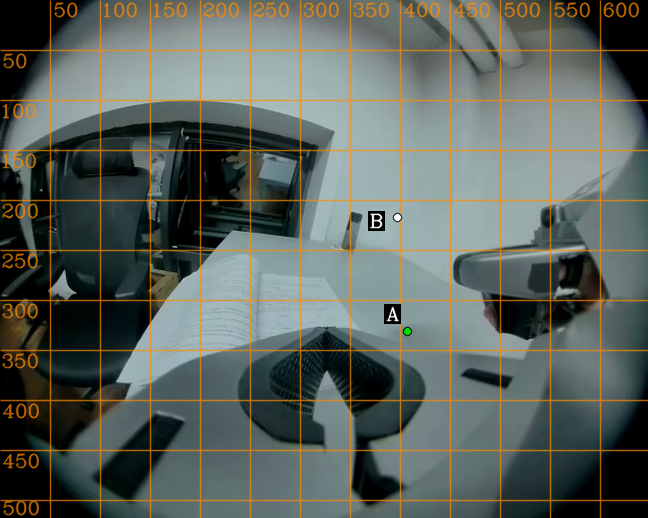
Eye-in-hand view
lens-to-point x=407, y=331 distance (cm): 25.7
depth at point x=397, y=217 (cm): 102.2
